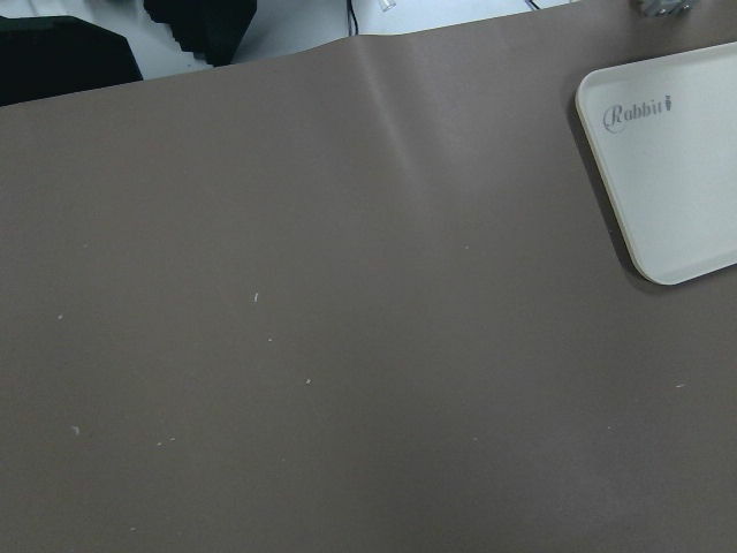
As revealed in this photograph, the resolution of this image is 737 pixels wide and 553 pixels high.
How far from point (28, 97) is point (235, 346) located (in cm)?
28.4

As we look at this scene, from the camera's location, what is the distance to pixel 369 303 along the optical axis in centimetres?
45.8

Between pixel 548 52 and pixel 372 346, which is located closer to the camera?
pixel 372 346

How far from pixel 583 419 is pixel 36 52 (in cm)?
54.7

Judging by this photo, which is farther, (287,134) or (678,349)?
(678,349)

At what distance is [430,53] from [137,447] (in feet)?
1.40

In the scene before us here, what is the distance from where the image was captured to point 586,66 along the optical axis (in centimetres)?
54.1

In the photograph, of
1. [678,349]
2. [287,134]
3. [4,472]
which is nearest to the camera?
[4,472]

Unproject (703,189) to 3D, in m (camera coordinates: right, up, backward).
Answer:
(0.340, 0.092, -0.544)

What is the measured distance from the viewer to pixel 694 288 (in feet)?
1.72

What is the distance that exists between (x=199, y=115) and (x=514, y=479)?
41.0 centimetres

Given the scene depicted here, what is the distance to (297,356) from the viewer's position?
43.9 centimetres

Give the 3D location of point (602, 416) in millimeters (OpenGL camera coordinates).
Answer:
(211, -124, -484)

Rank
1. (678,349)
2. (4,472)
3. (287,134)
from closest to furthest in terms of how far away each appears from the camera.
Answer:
(4,472) < (287,134) < (678,349)

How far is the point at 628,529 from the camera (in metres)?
0.47

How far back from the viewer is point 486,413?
0.46 m

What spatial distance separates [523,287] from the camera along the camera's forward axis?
48.9 cm

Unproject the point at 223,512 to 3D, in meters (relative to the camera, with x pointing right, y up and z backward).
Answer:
(-0.111, -0.178, -0.410)

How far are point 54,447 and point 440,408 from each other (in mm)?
300

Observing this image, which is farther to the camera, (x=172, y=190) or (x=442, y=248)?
(x=442, y=248)

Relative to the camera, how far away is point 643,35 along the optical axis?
563 millimetres

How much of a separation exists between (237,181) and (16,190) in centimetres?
16.9

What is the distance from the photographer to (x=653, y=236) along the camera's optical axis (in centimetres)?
52.3
